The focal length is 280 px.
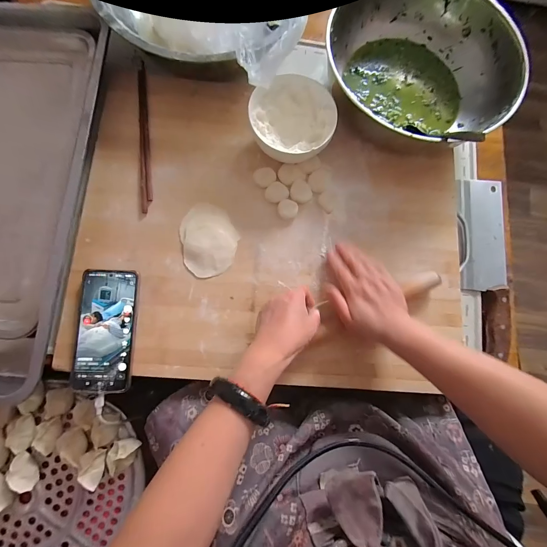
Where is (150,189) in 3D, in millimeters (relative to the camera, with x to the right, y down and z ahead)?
(-190, -130, 425)

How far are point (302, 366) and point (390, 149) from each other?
377 millimetres

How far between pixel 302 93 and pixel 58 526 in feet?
2.434

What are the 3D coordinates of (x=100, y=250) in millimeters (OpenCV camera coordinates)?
(-257, -34, 410)

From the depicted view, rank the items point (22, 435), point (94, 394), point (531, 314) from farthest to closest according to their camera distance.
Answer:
1. point (531, 314)
2. point (22, 435)
3. point (94, 394)

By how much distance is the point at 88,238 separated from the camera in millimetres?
414

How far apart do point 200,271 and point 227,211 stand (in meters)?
0.101

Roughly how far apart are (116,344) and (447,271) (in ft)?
1.666

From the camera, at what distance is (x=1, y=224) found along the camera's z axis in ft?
1.342

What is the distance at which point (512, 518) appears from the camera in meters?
0.362

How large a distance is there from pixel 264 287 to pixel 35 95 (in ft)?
1.542

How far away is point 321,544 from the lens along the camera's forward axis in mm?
264

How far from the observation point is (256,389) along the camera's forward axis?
0.273 meters

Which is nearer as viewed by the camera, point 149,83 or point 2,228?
point 2,228

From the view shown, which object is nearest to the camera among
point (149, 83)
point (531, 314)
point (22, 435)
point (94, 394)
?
point (94, 394)

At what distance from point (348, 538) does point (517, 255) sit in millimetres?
1541

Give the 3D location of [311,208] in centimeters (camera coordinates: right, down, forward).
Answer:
(6.0, -10.3, 43.8)

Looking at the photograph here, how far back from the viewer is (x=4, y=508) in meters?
0.398

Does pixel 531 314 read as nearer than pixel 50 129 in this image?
No

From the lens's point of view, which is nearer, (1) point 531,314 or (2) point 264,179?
(2) point 264,179

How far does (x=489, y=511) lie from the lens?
0.331 meters

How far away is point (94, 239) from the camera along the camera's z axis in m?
0.415

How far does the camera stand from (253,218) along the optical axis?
16.77 inches
